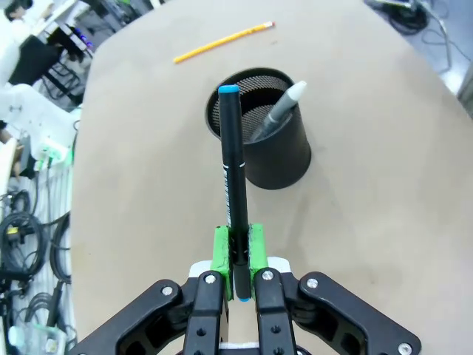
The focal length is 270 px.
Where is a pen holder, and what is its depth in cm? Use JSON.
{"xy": [278, 158], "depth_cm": 23.3}
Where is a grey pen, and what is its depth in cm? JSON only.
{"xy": [290, 99], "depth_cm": 18.9}
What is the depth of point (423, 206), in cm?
22.3
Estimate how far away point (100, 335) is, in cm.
7.4
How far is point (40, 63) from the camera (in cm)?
160.8
